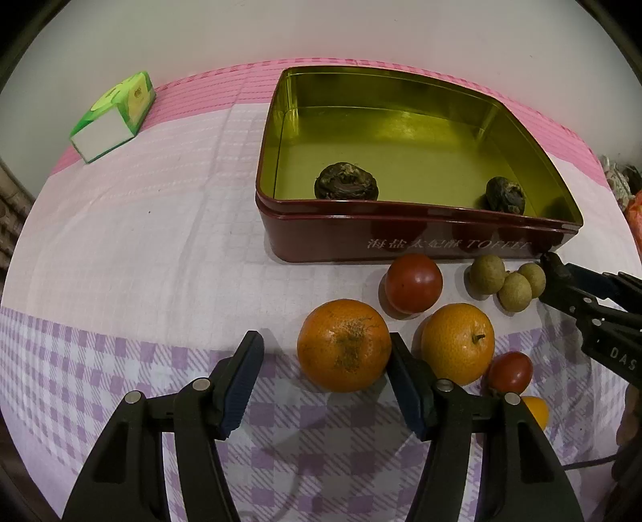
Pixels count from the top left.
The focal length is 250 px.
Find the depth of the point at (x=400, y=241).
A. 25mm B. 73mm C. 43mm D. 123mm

D

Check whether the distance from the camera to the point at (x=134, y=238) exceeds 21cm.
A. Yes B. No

B

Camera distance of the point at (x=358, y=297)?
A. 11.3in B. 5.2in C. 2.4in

B

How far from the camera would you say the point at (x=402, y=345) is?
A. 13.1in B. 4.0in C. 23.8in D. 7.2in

B

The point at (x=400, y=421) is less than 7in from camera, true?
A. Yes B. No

A

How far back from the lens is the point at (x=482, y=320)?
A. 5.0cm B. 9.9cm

B

